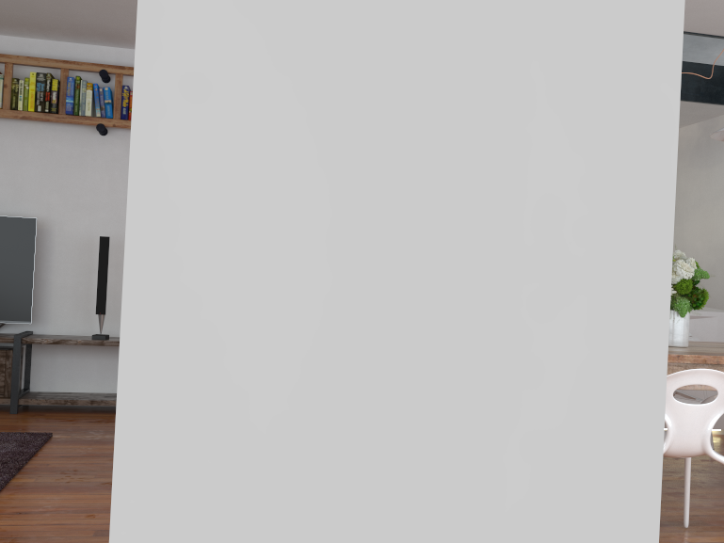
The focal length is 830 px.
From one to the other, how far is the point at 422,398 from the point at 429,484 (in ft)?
0.40

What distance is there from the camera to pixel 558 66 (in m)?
1.21

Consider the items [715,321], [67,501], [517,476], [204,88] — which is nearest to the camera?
[204,88]

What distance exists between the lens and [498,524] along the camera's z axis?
119 centimetres

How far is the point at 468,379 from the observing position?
1186 millimetres

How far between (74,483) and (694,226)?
220 inches

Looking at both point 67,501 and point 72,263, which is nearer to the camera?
point 67,501

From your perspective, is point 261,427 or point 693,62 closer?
point 261,427

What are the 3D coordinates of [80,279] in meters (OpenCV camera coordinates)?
(-1.95, 0.05, 5.86)

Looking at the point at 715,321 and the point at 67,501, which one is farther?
the point at 715,321

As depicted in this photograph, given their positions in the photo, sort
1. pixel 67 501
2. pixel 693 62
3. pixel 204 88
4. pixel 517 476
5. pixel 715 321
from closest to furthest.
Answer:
pixel 204 88, pixel 517 476, pixel 67 501, pixel 715 321, pixel 693 62

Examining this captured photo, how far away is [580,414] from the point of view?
122 centimetres

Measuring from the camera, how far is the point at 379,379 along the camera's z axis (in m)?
1.16

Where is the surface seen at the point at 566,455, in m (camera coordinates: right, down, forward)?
(0.30, 0.27, 1.21)

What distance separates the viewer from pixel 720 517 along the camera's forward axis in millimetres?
3627

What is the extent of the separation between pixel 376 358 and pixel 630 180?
47cm

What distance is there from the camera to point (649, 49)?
4.07ft

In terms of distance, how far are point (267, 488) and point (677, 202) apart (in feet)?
23.3

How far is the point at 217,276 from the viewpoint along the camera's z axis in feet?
3.68

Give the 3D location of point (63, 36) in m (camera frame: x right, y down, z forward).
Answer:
(-2.00, -1.58, 5.71)

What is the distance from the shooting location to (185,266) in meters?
1.12

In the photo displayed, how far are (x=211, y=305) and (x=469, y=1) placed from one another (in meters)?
0.56

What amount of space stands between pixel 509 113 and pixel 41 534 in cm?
256
